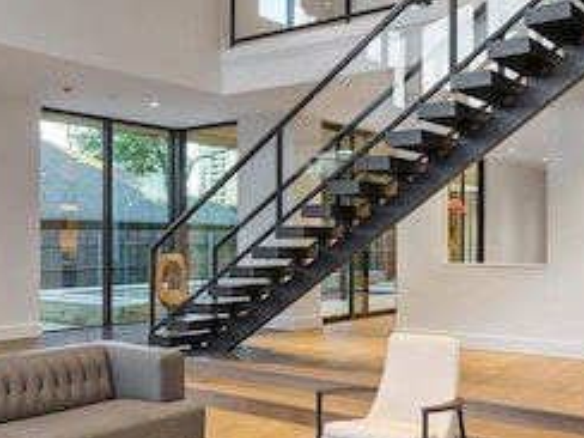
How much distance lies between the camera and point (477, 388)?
6043mm

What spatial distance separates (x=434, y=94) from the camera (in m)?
5.81

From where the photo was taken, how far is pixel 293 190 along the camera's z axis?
9232 millimetres

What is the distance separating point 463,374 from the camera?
6.65 m

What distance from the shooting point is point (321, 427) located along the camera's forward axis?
13.6 ft

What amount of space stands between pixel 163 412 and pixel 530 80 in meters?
3.45

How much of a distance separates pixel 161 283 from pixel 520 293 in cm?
367

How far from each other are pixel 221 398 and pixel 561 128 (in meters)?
4.29

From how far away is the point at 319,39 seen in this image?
778 cm

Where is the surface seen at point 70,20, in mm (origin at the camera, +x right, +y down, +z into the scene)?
(-2048, -1821, 6959)

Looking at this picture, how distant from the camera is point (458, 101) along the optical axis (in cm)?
542

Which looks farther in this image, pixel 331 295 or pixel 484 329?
pixel 331 295

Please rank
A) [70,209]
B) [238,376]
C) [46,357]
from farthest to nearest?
[70,209], [238,376], [46,357]

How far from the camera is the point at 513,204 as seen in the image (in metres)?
10.9

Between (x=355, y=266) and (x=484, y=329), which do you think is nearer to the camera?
(x=484, y=329)

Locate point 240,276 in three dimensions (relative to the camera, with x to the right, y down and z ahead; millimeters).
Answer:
(-494, 537, 7081)

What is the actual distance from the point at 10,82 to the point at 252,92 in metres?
2.59

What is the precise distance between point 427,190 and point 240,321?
238cm

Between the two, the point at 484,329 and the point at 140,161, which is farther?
the point at 140,161

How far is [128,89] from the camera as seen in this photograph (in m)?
8.27

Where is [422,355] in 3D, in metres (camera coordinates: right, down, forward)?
(0.76, 0.81, 4.57)

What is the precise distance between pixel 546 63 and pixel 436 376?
245cm

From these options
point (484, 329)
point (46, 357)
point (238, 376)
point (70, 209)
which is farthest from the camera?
point (70, 209)
